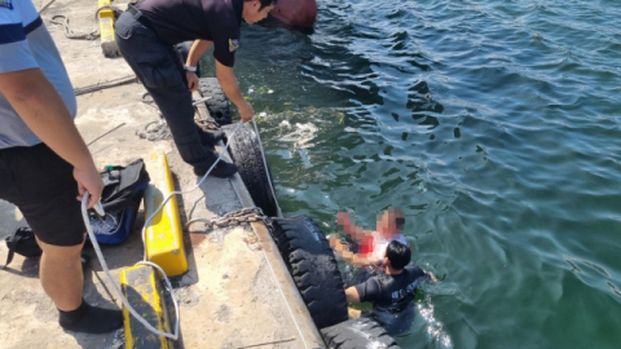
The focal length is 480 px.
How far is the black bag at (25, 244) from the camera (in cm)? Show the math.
Endpoints: (5, 263), (41, 251)
True size ≈ 25.0 cm
Size in the image = √((41 − 5)² + (263 − 251)²) = 38 px
Depth = focal length × true size ÷ size in the image = 480 × 25.0 ÷ 38 = 315.8 cm
